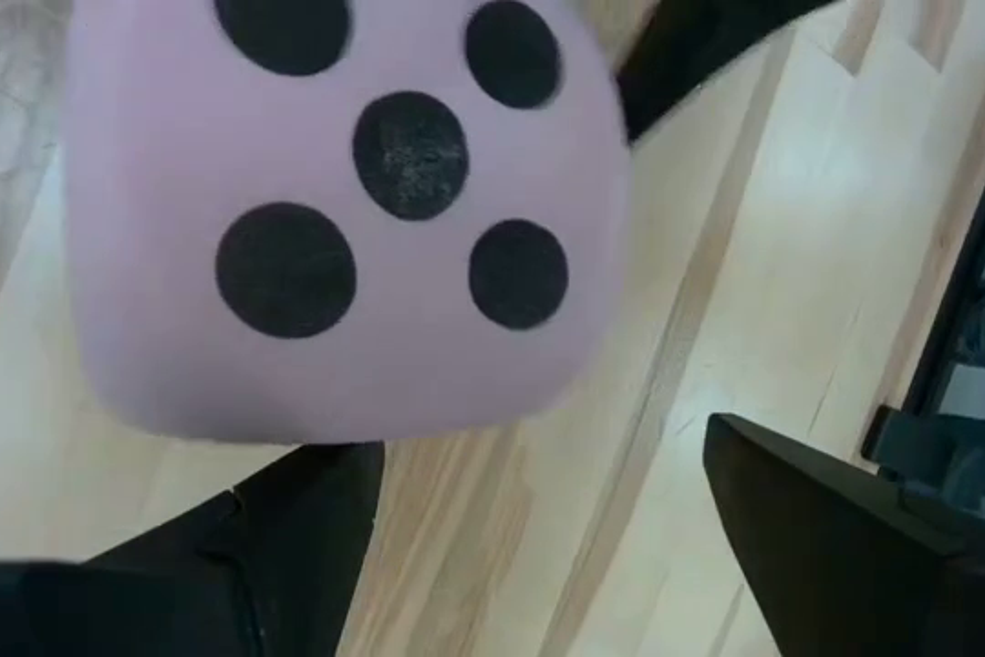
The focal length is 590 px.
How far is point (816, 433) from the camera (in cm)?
24.3
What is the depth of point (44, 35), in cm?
12.7
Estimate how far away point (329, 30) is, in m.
0.077
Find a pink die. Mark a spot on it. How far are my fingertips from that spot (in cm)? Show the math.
Where the fingertips would meet: pixel (555, 437), depth ≈ 11.0 cm
Pink die: pixel (347, 157), depth ≈ 7.9 cm
Forward = object depth − fingertip depth = 7.9 − 11.0 = -3.1 cm
Right of the fingertips ≈ -3.1 cm
Down from the fingertips ≈ -4.3 cm
Straight-line distance = √(forward² + right² + down²) = √((-3.1)² + (-3.1)² + (-4.3)²) = 6.1 cm
